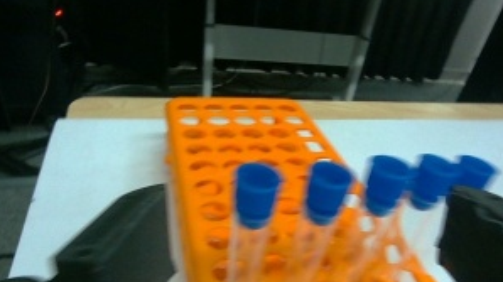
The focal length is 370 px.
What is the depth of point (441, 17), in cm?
230.5
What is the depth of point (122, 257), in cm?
7.1
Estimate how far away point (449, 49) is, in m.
2.48
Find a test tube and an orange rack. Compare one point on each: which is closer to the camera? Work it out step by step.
Test tube: pixel (257, 178), depth ≈ 12.7 cm
Orange rack: pixel (228, 132), depth ≈ 29.3 cm
Comparison: 12.7 < 29.3
Answer: test tube
